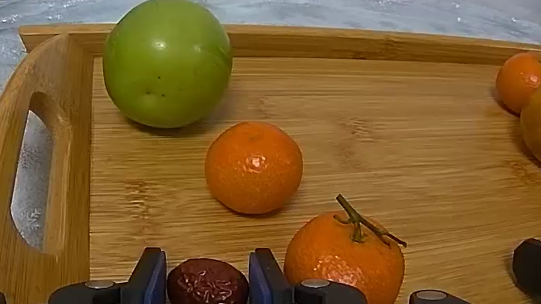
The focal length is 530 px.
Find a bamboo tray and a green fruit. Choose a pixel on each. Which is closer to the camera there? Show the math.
Bamboo tray: pixel (397, 122), depth: about 27.3 cm
Green fruit: pixel (169, 57), depth: about 21.7 cm
Compare the depths: 21.7 < 27.3
Closer to the camera: green fruit
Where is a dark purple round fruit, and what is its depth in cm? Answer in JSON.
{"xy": [204, 288], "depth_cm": 15.7}
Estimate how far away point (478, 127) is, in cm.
27.9
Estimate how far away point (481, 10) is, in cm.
50.4
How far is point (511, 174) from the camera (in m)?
0.244
